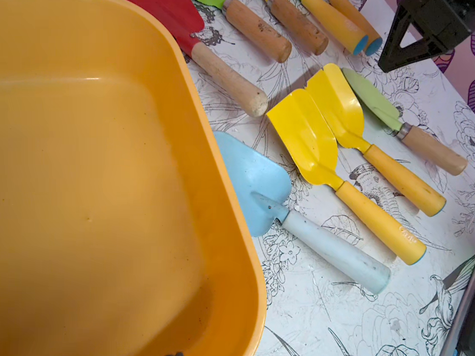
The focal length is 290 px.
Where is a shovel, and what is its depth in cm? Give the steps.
Pixel: (300, 124)
Opposite edges: (280, 101), (398, 256)
Span in pixels = sqrt((398 - 280)^2 + (256 - 101)^2) = 195 px
Physical span: about 18.4 cm
Depth = focal length * physical span / span in pixels = 290 * 18.4 / 195 = 27.4 cm
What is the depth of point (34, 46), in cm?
19.1
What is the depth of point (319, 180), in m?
0.289
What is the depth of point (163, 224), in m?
0.212
